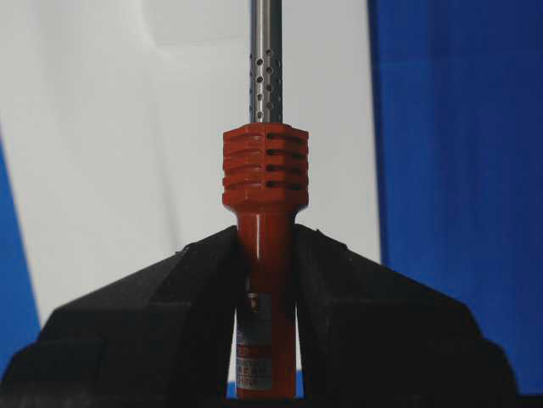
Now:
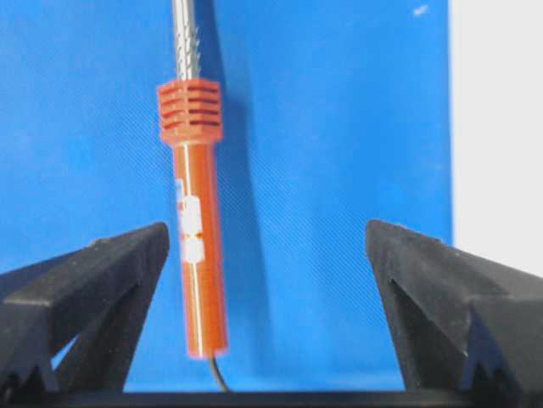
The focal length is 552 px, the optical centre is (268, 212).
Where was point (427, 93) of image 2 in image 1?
out of view
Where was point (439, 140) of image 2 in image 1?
out of view
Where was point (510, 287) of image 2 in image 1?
on the gripper
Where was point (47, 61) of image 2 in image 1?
out of view
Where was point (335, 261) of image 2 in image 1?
out of view
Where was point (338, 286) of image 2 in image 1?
out of view
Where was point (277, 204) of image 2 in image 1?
out of view
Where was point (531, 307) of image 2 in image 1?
on the gripper
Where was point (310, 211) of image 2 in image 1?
out of view
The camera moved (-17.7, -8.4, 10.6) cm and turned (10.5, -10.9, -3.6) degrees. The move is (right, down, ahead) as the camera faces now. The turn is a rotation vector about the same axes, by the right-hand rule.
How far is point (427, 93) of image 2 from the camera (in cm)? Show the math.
In image 1: out of view, so can't triangulate
Depth by eye ≈ 22.9 cm
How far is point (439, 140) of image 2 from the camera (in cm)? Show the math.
In image 1: out of view, so can't triangulate
Depth by eye ≈ 23.1 cm
